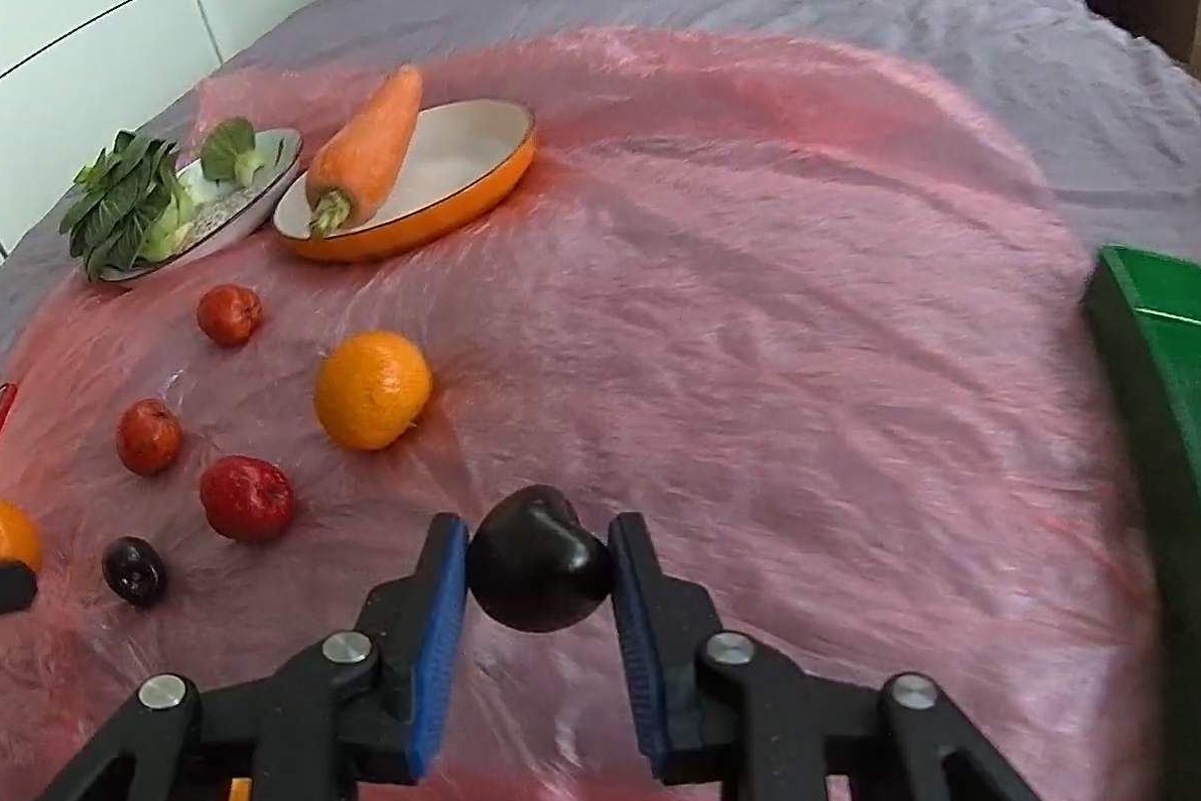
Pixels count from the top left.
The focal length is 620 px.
[INFO] the orange bowl located at (473, 150) ↔ the pink plastic bag located at (769, 305) distance: 0.229 m
[INFO] the orange bowl located at (473, 150) depth: 0.371 m
[INFO] the small orange fruit located at (372, 387) est. width: 0.044 m
